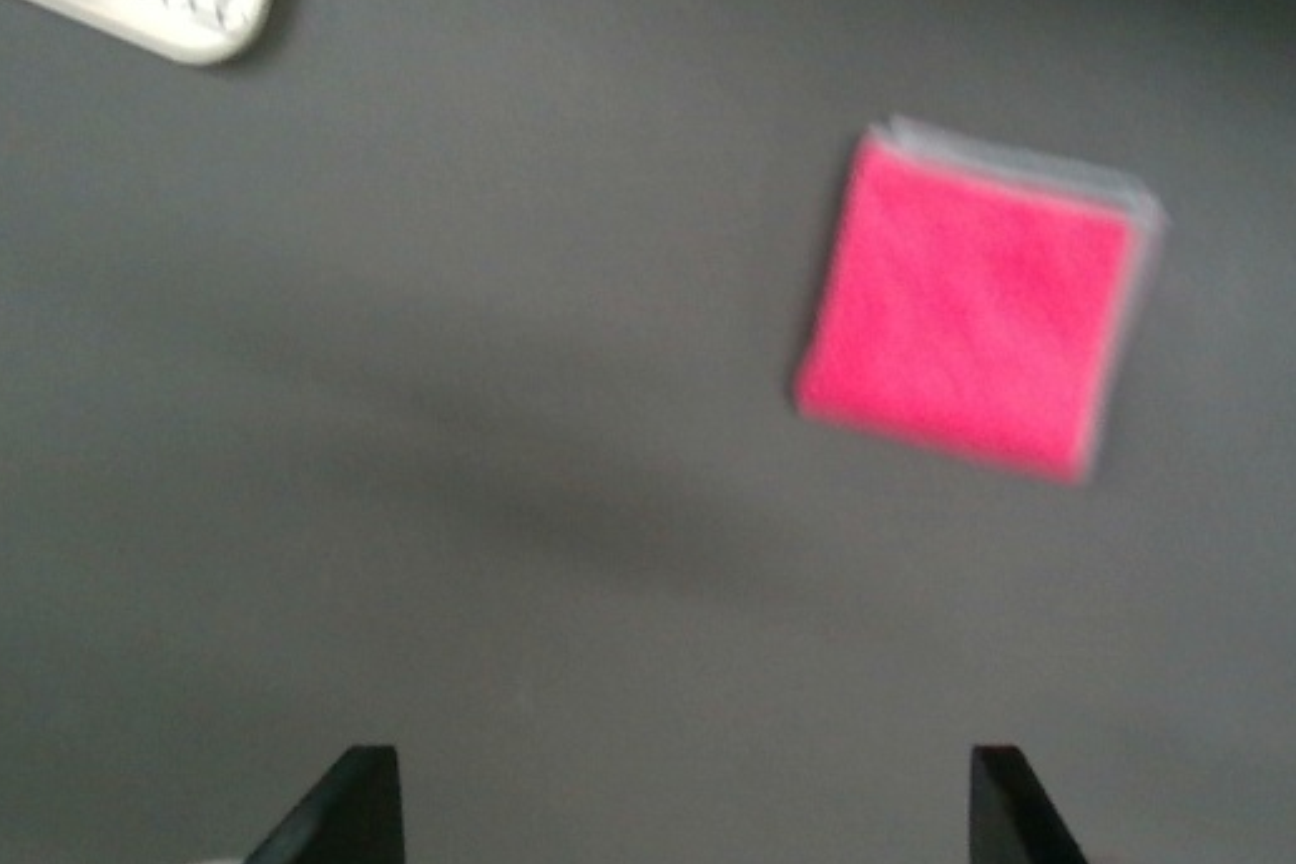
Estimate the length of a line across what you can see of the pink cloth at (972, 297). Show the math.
Real size ≈ 11.9 cm
Edges: (834, 261), (1118, 336)
Size in the image = √((1118 - 834)² + (336 - 261)²) = 294 px
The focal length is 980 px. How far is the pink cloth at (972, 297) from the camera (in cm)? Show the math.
Distance = focal length × real size / size in the image = 980 × 11.9 / 294 = 39.7 cm
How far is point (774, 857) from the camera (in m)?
0.476
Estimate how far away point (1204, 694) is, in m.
0.434
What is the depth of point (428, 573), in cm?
46.5
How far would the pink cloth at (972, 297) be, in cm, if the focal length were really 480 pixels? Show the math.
Distance = focal length × real size / size in the image = 480 × 11.9 / 294 = 19.4 cm
